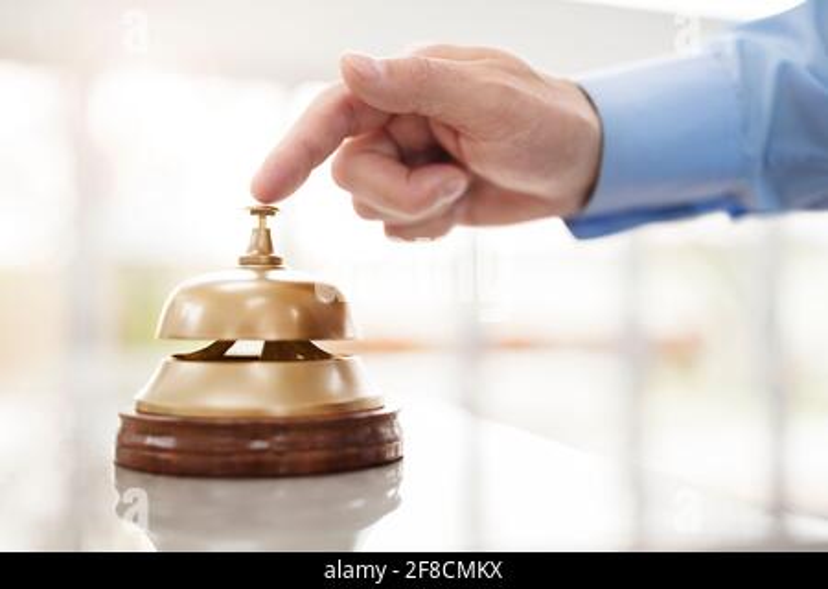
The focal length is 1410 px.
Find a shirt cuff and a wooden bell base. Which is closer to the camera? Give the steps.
Shirt cuff: at (665, 144), depth ≈ 56.6 cm
Wooden bell base: at (258, 446), depth ≈ 42.4 cm
Compare the depths: 42.4 < 56.6
Answer: wooden bell base
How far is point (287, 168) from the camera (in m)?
0.513
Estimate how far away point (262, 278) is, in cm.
45.3
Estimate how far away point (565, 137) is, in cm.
52.1
